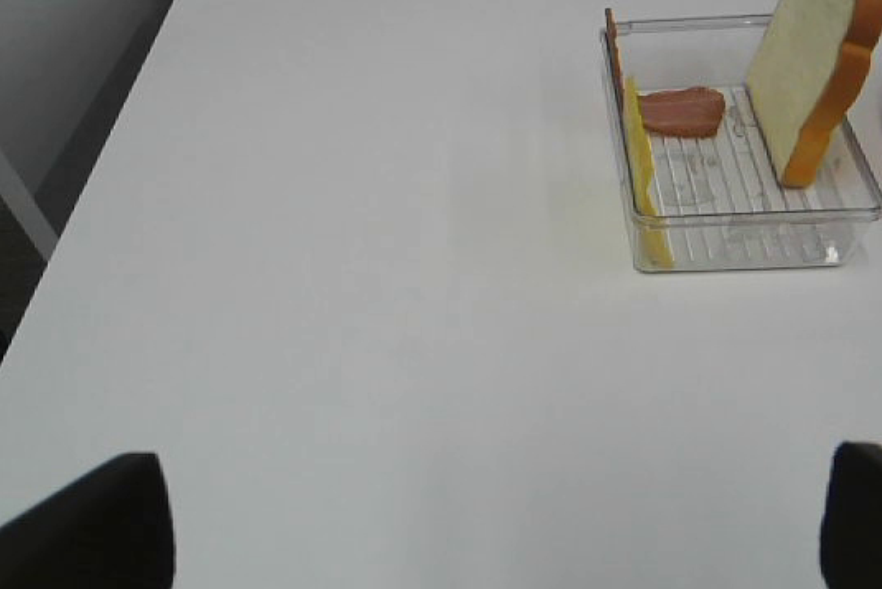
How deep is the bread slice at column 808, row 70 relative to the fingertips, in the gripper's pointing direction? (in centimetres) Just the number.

38.7

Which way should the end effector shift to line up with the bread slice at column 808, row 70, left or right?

right

